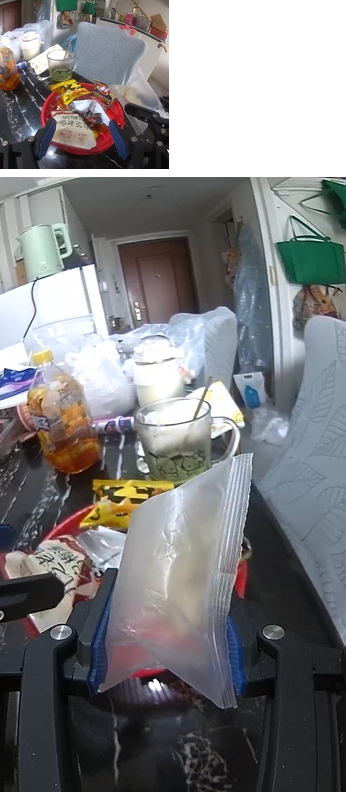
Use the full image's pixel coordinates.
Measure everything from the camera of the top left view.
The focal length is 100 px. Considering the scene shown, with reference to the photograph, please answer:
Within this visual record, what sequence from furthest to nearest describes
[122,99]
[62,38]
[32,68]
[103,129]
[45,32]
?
[62,38], [45,32], [32,68], [103,129], [122,99]

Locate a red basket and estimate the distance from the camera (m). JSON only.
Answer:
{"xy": [42, 114], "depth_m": 0.172}

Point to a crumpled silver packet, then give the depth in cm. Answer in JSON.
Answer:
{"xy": [88, 105], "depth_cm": 16.9}

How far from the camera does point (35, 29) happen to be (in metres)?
0.53

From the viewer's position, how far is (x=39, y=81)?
33.0 centimetres

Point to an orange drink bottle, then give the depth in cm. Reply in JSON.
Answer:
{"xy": [4, 68], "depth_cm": 21.5}

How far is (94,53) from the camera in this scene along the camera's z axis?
55.6 cm

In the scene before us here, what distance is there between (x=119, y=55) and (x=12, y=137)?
0.58 meters

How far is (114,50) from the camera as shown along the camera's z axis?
0.50 m

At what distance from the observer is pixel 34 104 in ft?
0.82

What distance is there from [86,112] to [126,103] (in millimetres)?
70

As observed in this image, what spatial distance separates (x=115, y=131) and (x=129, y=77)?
0.46 m

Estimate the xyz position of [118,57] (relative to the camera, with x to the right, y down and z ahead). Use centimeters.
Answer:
(18.4, -15.1, 49.3)

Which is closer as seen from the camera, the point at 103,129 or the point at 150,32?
the point at 103,129

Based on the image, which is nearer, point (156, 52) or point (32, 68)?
point (32, 68)

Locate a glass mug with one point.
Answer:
[61,66]

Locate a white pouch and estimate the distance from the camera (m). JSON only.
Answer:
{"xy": [72, 129], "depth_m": 0.129}

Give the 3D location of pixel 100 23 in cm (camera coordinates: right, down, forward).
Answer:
(27.9, -105.0, 137.1)

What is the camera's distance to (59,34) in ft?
5.86

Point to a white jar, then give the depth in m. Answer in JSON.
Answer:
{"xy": [31, 46], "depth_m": 0.387}

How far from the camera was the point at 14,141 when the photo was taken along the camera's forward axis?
0.15 meters

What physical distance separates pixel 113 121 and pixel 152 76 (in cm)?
269.8

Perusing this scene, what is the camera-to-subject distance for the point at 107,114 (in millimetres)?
195
